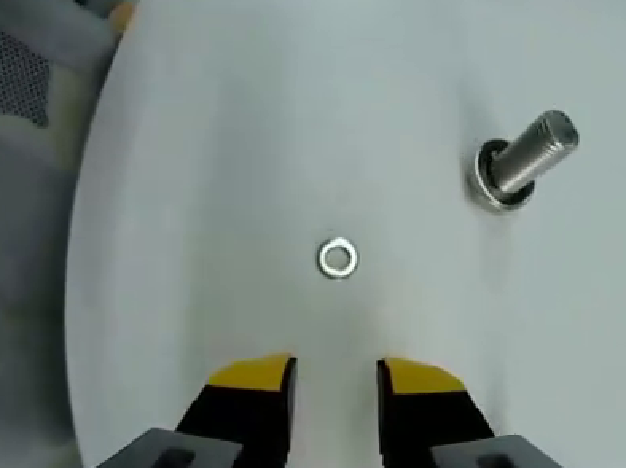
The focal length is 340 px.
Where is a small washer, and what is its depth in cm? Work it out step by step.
Pixel: (340, 244)
Endpoints: (317, 257), (357, 257)
Apparent size = 357 - 317 = 40 px
Actual size ≈ 1.9 cm
Distance = focal length * actual size / apparent size = 340 * 1.9 / 40 = 16.1 cm
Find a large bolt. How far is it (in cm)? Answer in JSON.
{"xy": [507, 166], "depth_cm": 13.5}
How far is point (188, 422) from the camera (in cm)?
6.4
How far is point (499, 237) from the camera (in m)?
0.160
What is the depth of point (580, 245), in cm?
15.8
